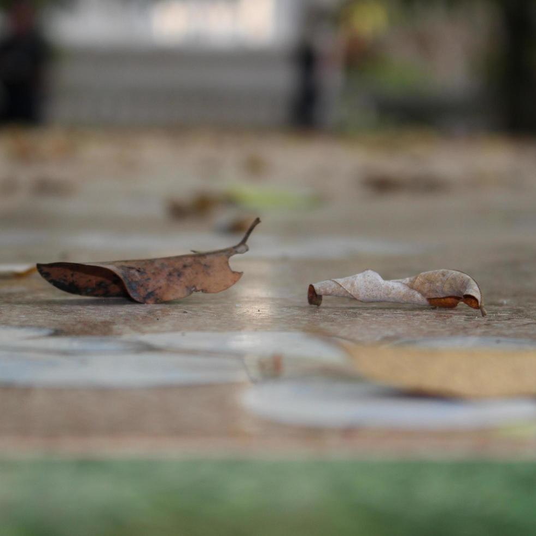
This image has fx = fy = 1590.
Prompt: Taking depth into account, what's the distance between the point at 73,443 and the curled white leaf at pixel 402,289?
Response: Around 7.2 in, point to point.

Prompt: Taking depth into account, what's the distance between the point at 217,436 and the point at 293,460?
Response: Around 0.8 in, point to point.

Prompt: Which one is more distant from the lens: the point at 494,379 or the curled white leaf at pixel 402,289?
Response: The curled white leaf at pixel 402,289 is further.

Prompt: How far is the point at 217,436 from where the picture was taken?
Response: Looks like 12.9 in.

Prompt: How far does the camera sit from the point at 73,443?
Response: Around 12.7 in.

Prompt: How far is the point at 293,460 from me, looking through this camera?
Response: Approximately 12.4 in.

